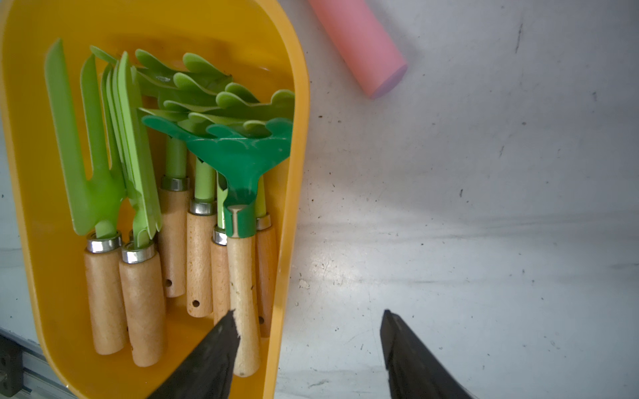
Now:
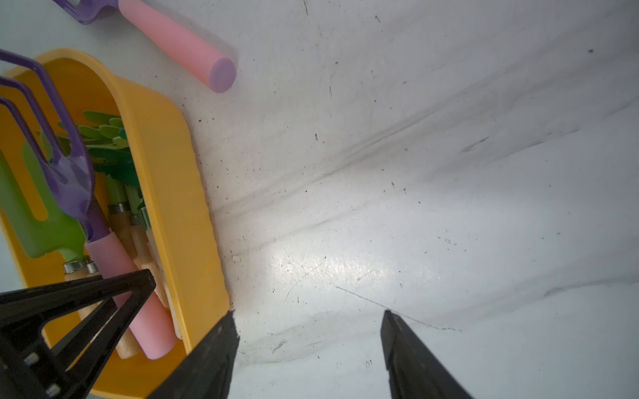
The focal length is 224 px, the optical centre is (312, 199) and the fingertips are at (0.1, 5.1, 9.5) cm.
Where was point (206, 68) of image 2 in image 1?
[381, 69]
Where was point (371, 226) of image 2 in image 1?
[479, 303]
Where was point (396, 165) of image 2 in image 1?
[537, 254]
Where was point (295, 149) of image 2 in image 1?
[429, 196]
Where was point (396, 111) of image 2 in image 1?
[565, 202]
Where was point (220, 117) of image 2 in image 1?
[349, 123]
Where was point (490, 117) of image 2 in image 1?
out of view
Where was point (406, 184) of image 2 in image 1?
[537, 277]
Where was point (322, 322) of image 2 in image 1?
[380, 375]
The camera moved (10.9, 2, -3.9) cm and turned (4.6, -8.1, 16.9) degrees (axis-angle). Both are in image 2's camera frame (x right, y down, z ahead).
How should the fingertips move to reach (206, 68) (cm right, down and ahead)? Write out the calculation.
Match in image 1: (381, 69)
Lens distortion: small
Corrected for the turn = (381, 69) rotated by (-4.6, 8.1, -16.9) degrees = (374, 68)
Shift in x = 374 - 206 = 168 px
Pixels from centre = 374 - 312 = 62 px
Depth = (focal length × move right - pixels from centre × move ahead) / shift = (224 × 10.9 - 62 × (-3.9)) / 168 = (2441.6 - (-241.8)) / 168 = 2683.4 / 168 = 16.0 cm
Right of the camera ≈ -7.6 cm
Down from the camera ≈ -8.8 cm
From the fingertips = (right, down, depth) - fingertips = (-7.6, -8.8, 16.0) - (0.1, 5.1, 9.5) = (-7.7, -13.9, 6.5) cm
Is that point where the fingertips would close? no
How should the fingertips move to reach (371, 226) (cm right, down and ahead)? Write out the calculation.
Match in image 1: (479, 303)
Lens distortion: small
Corrected for the turn = (479, 303) rotated by (-4.6, 8.1, -16.9) degrees = (574, 273)
Shift in x = 574 - 371 = 203 px
Pixels from centre = 574 - 312 = 262 px
Depth = (focal length × move right - pixels from centre × move ahead) / shift = (224 × 10.9 - 262 × (-3.9)) / 203 = (2441.6 - (-1021.8)) / 203 = 3463.4 / 203 = 17.1 cm
Right of the camera ≈ 4.5 cm
Down from the camera ≈ 1.9 cm
From the fingertips = (right, down, depth) - fingertips = (4.5, 1.9, 17.1) - (0.1, 5.1, 9.5) = (4.4, -3.2, 7.6) cm
Is that point where the fingertips would close? no
